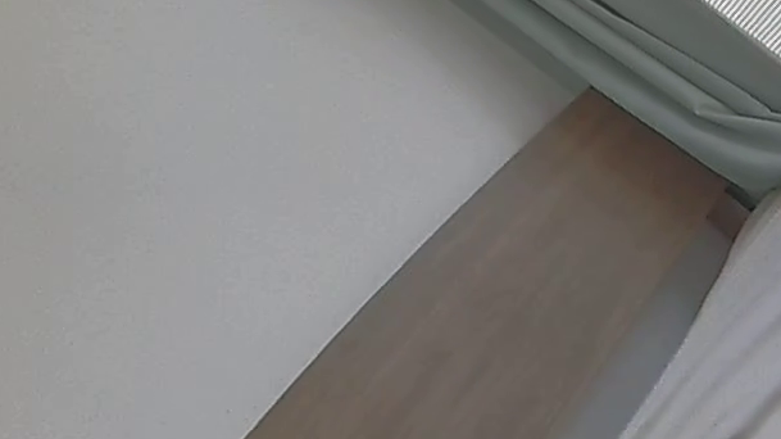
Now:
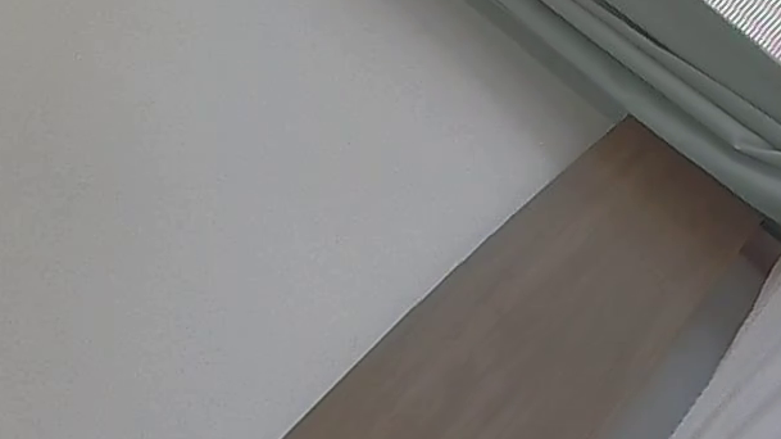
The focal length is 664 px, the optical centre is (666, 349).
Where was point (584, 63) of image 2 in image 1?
[542, 36]
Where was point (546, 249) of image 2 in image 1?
[512, 223]
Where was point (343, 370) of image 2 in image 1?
[313, 353]
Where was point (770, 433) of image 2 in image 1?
[738, 392]
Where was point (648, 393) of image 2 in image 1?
[619, 362]
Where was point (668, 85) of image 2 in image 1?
[627, 54]
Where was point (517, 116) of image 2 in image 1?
[477, 93]
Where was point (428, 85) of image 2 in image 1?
[387, 65]
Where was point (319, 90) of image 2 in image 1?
[278, 75]
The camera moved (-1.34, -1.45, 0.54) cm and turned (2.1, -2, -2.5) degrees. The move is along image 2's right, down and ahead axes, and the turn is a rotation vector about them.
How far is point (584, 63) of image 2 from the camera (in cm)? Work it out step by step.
Match in image 1: (542, 36)
Lens distortion: too large to triangulate
Estimated depth ~ 133.1 cm
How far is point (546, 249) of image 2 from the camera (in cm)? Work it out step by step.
Match in image 1: (512, 223)
Lens distortion: small
Without the rotation = (512, 223) rotated by (-2.1, 2, 2.5) degrees = (542, 243)
Disparity in y = 243 - 249 = -6 px, too small to triangulate
Estimated depth ~ 125.3 cm
